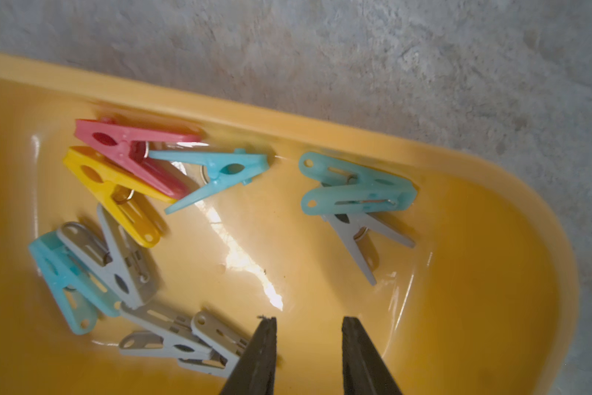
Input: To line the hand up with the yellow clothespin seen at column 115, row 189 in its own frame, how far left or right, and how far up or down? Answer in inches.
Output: Move 3.8 in to the left and 1.2 in up.
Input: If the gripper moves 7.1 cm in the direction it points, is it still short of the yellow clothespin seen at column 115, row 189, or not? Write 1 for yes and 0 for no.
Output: 0
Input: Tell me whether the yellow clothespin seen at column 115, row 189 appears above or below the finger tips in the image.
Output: In the image, the yellow clothespin seen at column 115, row 189 is above the finger tips.
